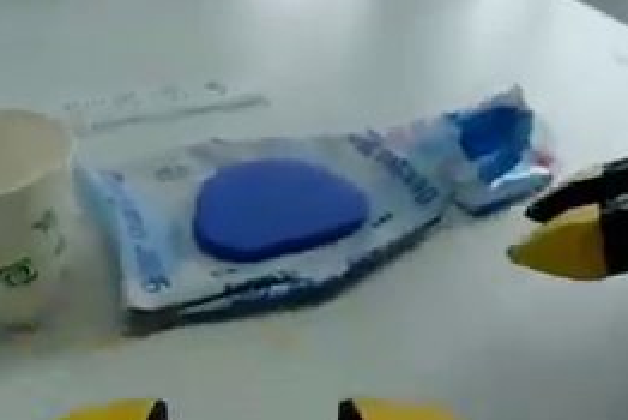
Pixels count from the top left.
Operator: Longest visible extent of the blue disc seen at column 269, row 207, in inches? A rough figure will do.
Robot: Around 4 in.
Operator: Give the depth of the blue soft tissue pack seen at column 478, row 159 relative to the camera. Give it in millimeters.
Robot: Around 341 mm.
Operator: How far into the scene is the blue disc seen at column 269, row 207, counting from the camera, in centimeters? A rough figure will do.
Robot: Around 28 cm.
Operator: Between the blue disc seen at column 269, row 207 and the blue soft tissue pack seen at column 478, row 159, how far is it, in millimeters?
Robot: Around 161 mm.
